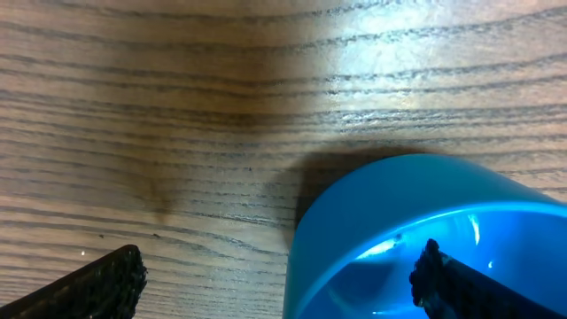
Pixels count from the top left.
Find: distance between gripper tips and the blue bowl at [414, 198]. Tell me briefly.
4.9cm.
